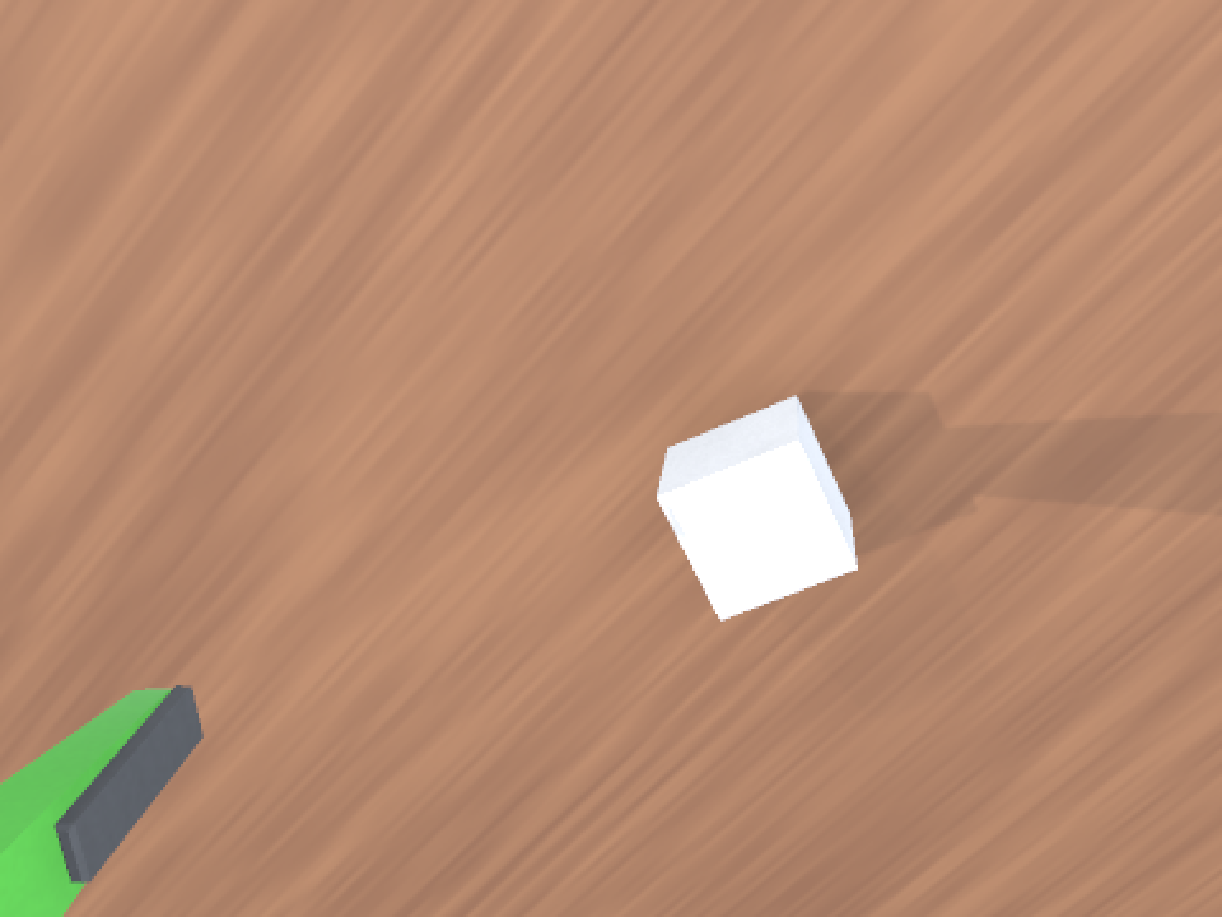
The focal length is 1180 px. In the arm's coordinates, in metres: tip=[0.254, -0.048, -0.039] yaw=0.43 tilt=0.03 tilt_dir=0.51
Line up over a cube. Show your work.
Cube: at (757, 508)
Spot straight below the gripper: (793, 514)
Error right in the picture ~ -0.004 m
Error up in the picture ~ 0.001 m
Picture right, in the arm's axes = (cos(yaw), sin(yaw)) = (cos(0.43), sin(0.43)) = (0.909, 0.417)
Picture up, in the arm's axes = (-sin(yaw), cos(yaw)) = (-0.417, 0.909)
Move = error right * picture right + error up * picture up = -0.004 * (0.909, 0.417) + 0.001 * (-0.417, 0.909) = (-0.004, -0.001) m
Goal = tip + move = (0.254, -0.048) + (-0.004, -0.001) = (0.250, -0.049) m
Distance to move = sqrt((-0.004)**2 + (-0.001)**2) = 0.004 m
Lined up to begin with (within 0.02 m)? 0.004 < 0.02, so yes
